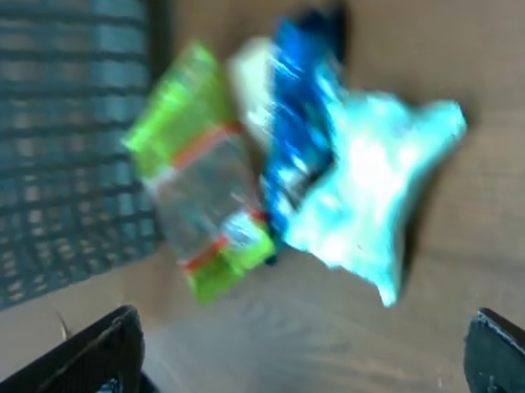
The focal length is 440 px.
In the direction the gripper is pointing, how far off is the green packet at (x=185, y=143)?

27.4 cm from the fingertips.

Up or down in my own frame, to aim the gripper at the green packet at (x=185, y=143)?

The gripper should go down.

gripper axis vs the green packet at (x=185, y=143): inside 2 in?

No

